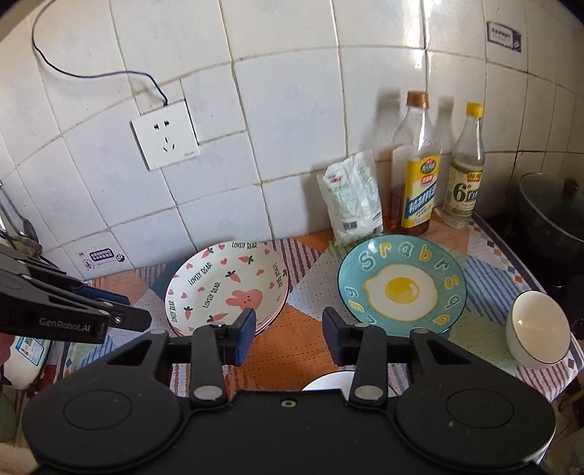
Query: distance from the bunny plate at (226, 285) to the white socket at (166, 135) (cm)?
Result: Around 25.7 cm
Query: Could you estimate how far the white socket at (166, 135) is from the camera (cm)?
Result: Around 35.1 cm
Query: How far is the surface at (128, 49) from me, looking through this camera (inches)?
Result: Around 9.9 in
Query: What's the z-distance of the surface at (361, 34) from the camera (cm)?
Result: Around 29.3 cm
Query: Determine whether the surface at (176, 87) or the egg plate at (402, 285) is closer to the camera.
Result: The surface at (176, 87)
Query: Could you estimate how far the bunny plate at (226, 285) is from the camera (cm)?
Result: Around 43.9 cm
